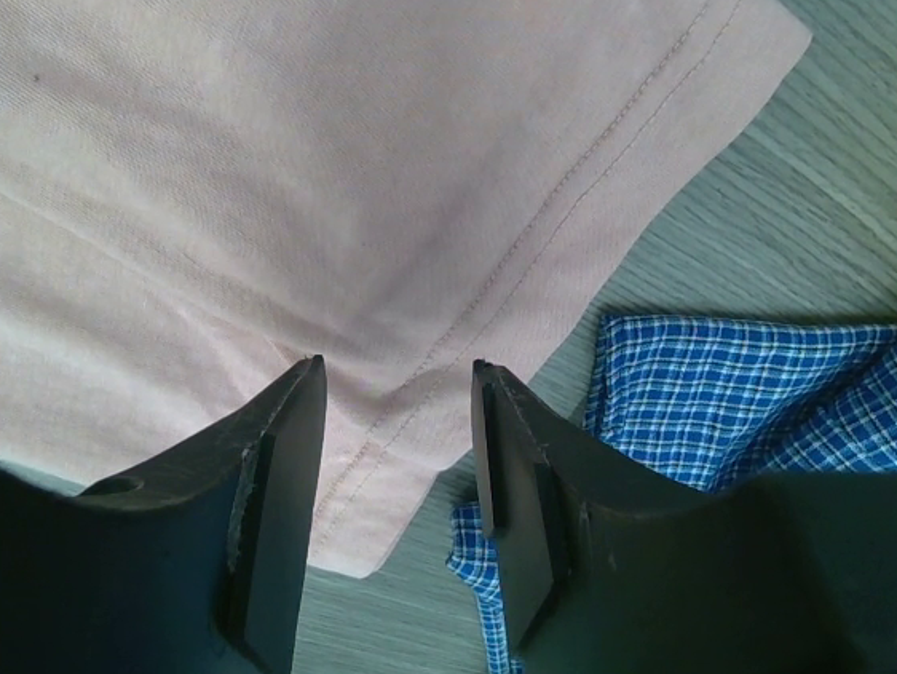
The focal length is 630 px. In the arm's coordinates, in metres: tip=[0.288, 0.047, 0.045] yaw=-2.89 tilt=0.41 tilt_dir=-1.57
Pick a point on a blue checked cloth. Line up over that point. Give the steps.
Blue checked cloth: pixel (714, 401)
Where the gripper would land: (393, 328)
Offset right in the picture ≈ 0.099 m
Offset up in the picture ≈ -0.031 m
Picture right, in the arm's axes = (cos(yaw), sin(yaw)) = (cos(-2.89), sin(-2.89)) = (-0.969, -0.249)
Picture up, in the arm's axes = (-sin(yaw), cos(yaw)) = (0.249, -0.969)
Move = offset right × picture right + offset up × picture up = 0.099 × (-0.969, -0.249) + (-0.031) × (0.249, -0.969) = (-0.104, 0.005) m
Target = tip + move = (0.288, 0.047) + (-0.104, 0.005) = (0.184, 0.052) m
Length of the move = √((-0.104)² + 0.005²) = 0.104 m
Already lined up (within 0.02 m)? 0.104 ≥ 0.02, so no
